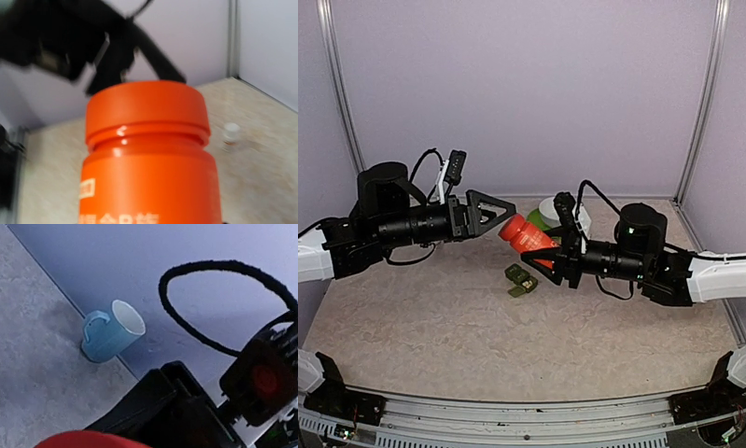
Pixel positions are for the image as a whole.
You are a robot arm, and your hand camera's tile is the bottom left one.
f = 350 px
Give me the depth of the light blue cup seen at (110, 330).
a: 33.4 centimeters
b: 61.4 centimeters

b

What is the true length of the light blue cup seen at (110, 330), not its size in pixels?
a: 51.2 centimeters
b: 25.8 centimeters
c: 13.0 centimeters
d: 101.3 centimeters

c

